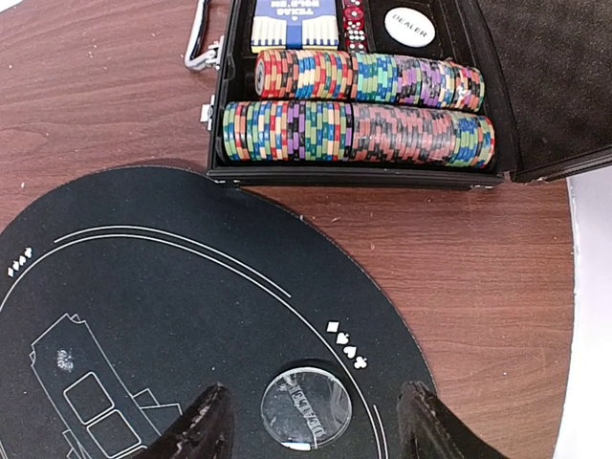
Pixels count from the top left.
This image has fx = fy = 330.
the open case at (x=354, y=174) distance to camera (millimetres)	197
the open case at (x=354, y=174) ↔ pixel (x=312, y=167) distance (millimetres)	26
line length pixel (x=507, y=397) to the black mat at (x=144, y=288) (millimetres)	299
